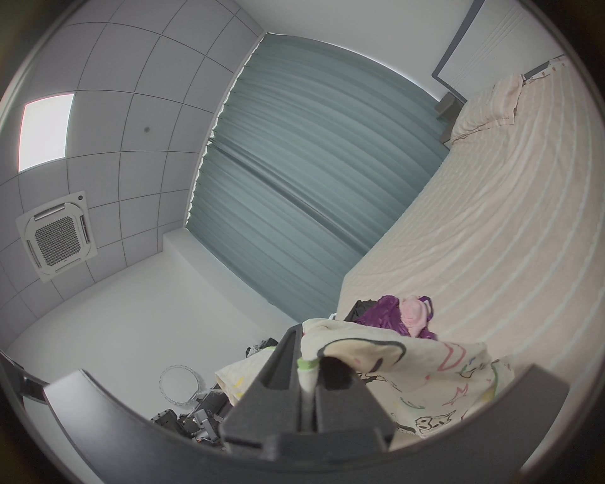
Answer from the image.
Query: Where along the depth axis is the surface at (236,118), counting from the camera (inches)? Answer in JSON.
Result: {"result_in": 65.6}
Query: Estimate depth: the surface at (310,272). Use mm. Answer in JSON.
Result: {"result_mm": 2057}
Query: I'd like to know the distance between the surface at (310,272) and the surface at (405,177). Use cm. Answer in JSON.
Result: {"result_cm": 151.9}
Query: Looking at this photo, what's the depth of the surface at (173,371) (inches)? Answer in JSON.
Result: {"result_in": 50.2}
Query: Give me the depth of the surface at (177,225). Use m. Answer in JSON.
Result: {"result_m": 2.418}
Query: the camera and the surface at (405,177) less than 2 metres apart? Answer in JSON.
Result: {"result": true}
